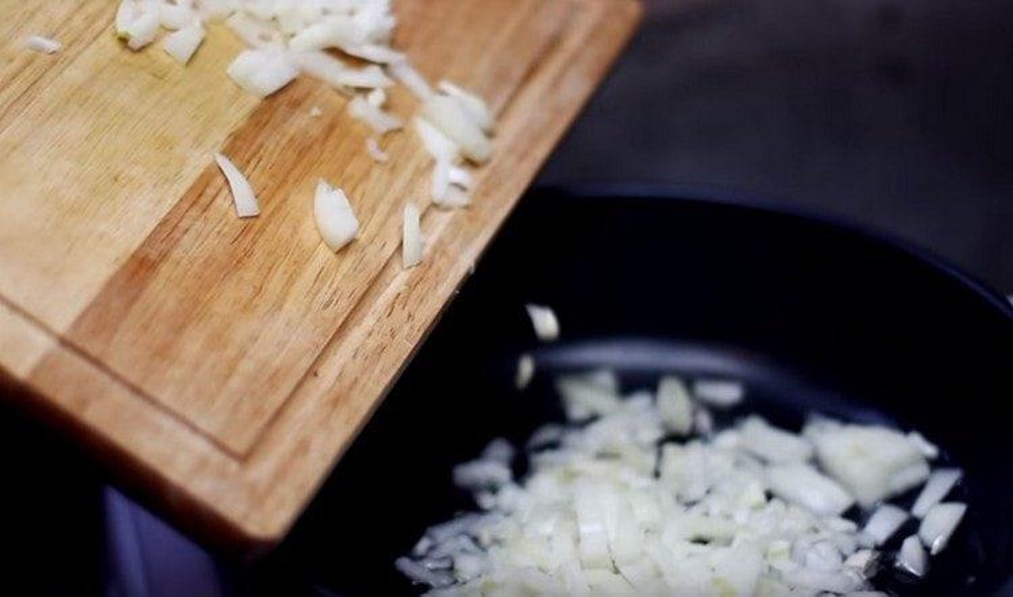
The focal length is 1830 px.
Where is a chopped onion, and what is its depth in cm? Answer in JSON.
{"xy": [869, 459], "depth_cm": 44.0}
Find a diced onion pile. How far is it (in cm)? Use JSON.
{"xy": [684, 501], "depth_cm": 43.3}
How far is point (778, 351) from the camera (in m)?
0.471
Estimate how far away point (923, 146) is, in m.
0.547
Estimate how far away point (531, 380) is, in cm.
47.1
